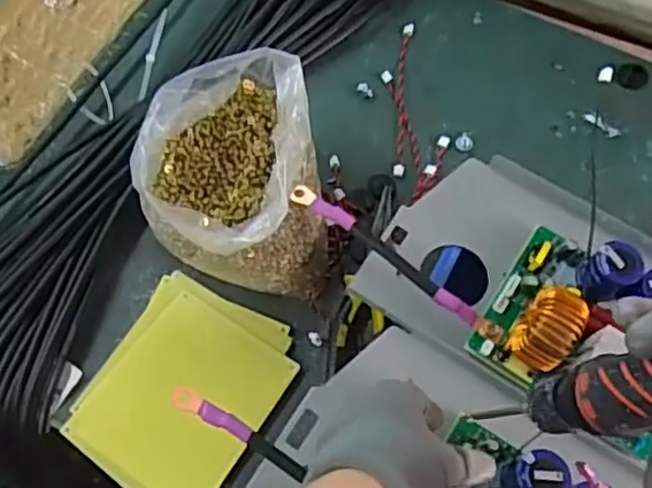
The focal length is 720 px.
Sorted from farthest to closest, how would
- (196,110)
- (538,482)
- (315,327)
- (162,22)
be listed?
(162,22) > (315,327) > (196,110) > (538,482)

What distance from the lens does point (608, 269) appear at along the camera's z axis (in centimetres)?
54.0

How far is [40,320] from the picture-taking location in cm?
60.2

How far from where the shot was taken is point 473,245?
60.2 cm

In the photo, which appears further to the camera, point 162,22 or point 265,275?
point 162,22

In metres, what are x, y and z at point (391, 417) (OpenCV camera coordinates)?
(0.039, 0.103, 0.433)

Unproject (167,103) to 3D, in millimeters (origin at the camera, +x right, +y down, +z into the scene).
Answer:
(-123, -109, 555)

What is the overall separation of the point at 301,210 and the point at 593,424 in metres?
0.298

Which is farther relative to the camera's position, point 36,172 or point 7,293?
point 36,172

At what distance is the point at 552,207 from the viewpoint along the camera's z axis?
60.9cm

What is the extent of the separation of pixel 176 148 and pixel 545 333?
0.318 m

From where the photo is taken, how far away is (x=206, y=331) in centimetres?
62.5

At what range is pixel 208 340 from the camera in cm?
62.2

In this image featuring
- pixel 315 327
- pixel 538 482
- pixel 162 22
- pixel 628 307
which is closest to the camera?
pixel 628 307

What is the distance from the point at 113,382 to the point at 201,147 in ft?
0.698

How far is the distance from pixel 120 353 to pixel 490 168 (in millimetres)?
354

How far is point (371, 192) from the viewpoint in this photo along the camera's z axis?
2.302ft

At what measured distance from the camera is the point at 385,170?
2.328ft

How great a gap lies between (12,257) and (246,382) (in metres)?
0.240

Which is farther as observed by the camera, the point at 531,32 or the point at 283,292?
the point at 531,32

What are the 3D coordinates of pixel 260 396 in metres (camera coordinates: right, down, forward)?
(-0.055, 0.129, 0.606)

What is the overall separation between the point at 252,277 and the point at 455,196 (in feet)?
0.604

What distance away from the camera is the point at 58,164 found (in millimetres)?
685
